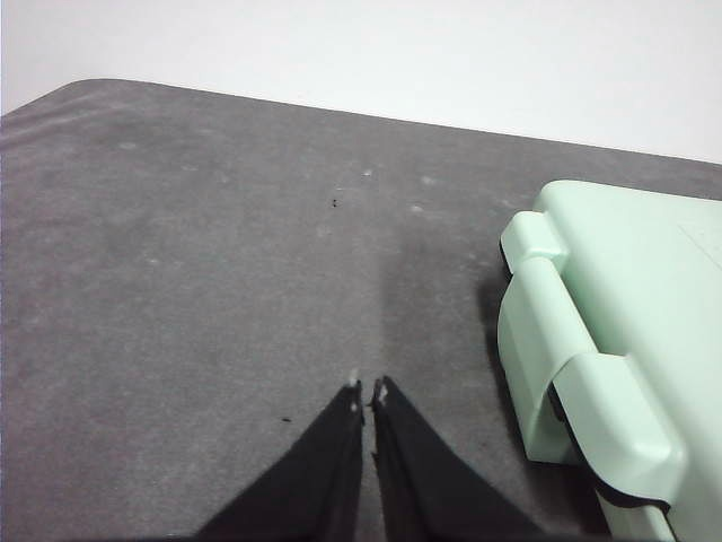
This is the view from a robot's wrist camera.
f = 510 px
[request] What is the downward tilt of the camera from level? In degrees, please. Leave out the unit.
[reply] 34
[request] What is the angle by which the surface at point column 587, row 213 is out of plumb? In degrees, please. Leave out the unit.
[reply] 86
